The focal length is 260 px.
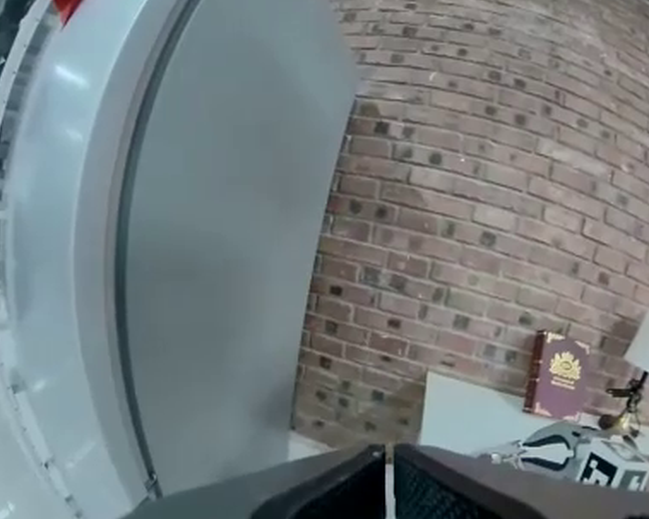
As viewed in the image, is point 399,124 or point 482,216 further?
point 399,124

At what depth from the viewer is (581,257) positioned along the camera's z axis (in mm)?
481

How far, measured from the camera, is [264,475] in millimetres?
65

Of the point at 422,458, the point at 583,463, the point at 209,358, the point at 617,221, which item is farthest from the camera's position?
the point at 617,221

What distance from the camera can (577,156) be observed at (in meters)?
0.49

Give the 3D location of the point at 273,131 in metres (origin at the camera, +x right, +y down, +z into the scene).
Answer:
(-0.086, -0.207, 0.416)

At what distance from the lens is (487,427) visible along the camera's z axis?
40.3 cm

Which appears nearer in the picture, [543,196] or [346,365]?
[543,196]

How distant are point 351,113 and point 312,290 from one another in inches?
20.84

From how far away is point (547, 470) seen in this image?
0.20 meters

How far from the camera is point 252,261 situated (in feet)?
1.48

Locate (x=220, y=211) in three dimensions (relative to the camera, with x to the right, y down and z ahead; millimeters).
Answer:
(-143, -67, 361)

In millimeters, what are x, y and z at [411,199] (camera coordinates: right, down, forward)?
(225, -166, 664)

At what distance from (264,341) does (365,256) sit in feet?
1.15

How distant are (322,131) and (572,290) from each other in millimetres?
746

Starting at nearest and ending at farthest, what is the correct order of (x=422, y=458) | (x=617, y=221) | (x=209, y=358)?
(x=422, y=458)
(x=209, y=358)
(x=617, y=221)

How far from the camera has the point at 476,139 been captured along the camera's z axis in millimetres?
598

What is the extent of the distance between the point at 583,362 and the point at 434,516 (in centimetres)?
74.1

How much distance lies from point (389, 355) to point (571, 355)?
50.8 cm

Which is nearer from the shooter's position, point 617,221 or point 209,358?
point 209,358

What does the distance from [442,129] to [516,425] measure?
0.79 meters

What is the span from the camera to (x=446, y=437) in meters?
0.37

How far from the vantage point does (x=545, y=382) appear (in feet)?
1.41
